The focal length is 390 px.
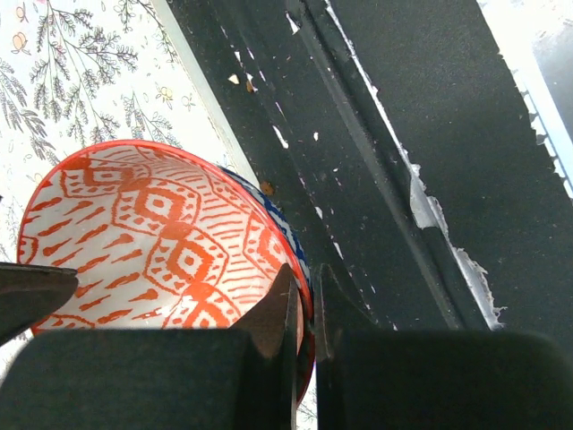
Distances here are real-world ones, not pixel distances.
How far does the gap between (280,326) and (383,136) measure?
0.140 meters

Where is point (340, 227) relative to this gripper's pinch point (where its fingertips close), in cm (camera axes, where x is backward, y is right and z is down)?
(-7.2, 2.2, -1.3)

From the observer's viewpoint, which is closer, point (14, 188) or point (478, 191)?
point (478, 191)

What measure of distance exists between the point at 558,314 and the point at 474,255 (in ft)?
0.161

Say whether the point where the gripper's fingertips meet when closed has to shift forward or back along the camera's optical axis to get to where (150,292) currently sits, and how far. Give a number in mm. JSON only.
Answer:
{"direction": "forward", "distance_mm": 33}

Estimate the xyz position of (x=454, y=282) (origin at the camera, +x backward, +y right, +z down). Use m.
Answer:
(-0.200, 0.091, 0.036)

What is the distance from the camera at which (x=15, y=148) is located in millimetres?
320

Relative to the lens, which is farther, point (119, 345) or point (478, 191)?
point (478, 191)

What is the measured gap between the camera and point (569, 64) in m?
0.156

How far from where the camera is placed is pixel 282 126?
0.220m

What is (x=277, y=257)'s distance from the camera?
15.9 cm

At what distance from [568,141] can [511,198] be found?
0.112 feet

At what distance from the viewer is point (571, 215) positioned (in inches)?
6.61

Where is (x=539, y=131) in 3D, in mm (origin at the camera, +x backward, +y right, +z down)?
(-166, 115, -38)

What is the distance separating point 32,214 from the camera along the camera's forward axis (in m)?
0.143

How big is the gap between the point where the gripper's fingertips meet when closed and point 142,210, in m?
0.077

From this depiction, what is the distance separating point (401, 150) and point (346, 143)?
30 millimetres

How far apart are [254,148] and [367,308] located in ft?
0.389

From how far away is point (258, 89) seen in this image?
0.220 meters

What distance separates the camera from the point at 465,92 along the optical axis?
17.4cm

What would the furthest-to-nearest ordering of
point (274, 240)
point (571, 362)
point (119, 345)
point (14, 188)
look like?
point (14, 188) → point (571, 362) → point (274, 240) → point (119, 345)

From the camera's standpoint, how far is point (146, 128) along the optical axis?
0.262 meters

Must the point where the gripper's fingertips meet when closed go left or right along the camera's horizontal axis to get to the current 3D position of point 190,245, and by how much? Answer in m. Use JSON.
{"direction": "left", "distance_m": 0.053}

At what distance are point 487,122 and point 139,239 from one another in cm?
16.8

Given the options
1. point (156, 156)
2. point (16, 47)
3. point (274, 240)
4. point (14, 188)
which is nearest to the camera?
point (156, 156)

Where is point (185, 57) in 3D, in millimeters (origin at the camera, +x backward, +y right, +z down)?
(-239, -60, -95)

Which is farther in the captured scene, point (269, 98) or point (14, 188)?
point (14, 188)
